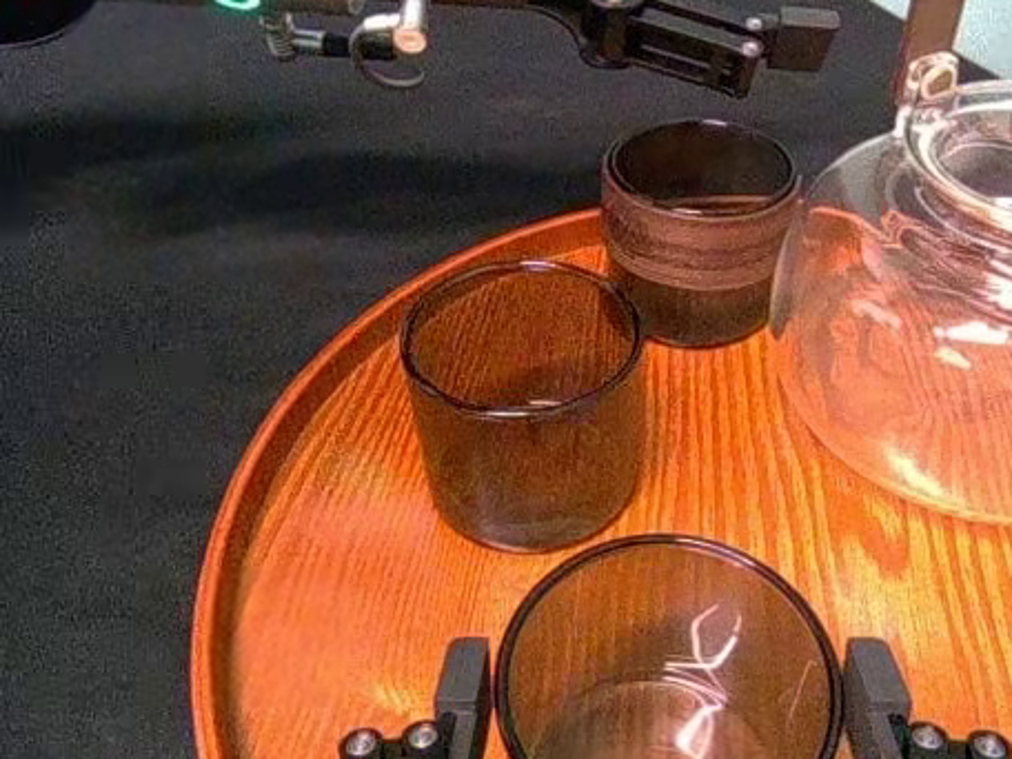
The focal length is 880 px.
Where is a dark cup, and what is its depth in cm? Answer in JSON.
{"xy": [522, 353], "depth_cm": 28.3}
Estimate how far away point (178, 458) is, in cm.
28.5
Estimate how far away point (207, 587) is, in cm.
22.6
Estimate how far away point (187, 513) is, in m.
0.27
